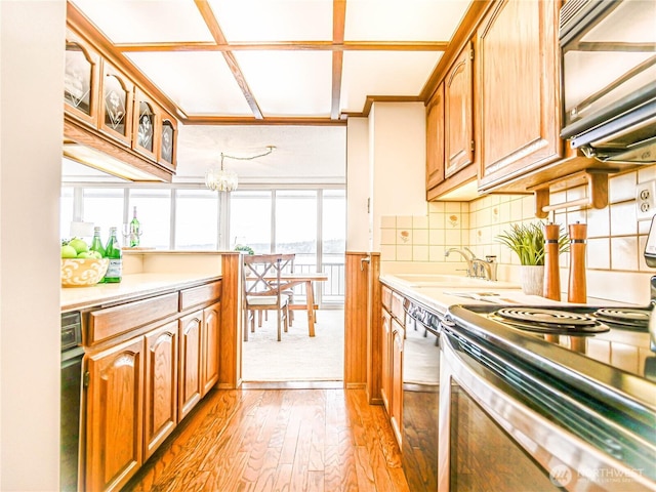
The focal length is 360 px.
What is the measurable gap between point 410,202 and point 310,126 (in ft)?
4.18

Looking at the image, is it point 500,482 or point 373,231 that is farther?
point 373,231

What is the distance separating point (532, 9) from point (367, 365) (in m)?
2.15

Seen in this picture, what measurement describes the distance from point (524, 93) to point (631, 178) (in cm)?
43

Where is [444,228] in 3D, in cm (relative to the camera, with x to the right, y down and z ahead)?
(82, -13, 253)

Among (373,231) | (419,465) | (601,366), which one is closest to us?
(601,366)

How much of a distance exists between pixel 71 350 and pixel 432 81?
2.28m

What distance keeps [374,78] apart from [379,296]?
1.42 metres

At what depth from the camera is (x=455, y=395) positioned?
0.92m

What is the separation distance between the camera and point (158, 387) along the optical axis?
165 cm

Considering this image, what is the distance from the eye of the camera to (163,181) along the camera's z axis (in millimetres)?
2707

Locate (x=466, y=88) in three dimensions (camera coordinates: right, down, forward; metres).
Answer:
(0.67, -0.76, 1.74)

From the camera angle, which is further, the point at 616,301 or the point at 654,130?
the point at 616,301

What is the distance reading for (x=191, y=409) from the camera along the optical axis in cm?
205

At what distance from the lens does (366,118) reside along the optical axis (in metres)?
2.85

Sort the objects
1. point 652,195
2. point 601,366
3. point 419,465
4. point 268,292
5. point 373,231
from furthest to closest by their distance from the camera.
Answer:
1. point 268,292
2. point 373,231
3. point 419,465
4. point 652,195
5. point 601,366

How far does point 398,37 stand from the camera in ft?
5.90

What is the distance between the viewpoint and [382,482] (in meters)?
1.58

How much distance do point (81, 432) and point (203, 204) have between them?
541 cm

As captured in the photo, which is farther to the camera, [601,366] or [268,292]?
[268,292]

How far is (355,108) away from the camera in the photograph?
8.91 feet

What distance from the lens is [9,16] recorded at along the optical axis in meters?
0.58

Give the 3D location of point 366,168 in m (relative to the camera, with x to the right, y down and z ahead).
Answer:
(0.30, -0.61, 2.83)
